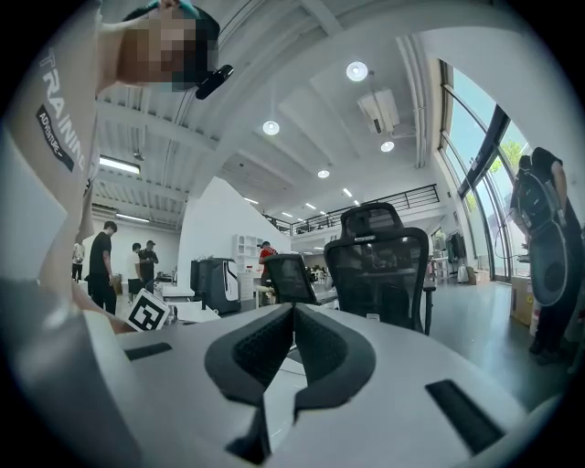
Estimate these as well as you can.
The surface at [422, 218] is at a depth of three hundred eighty-two centimetres.
The camera sees the surface at [197, 243] at a depth of two hundred sixty-eight centimetres.
In this photo, of the surface at [193, 207] and the surface at [409, 311], the one closer to the camera is the surface at [409, 311].
The z-distance from the camera to the surface at [382, 137] is three hundred ninety-one centimetres.
Along the camera's viewing axis, the surface at [185, 293] is one hundred sixty-four centimetres out.
The segment joining the surface at [197, 243] and the surface at [422, 218] has a length of six hundred eighty-two centimetres.
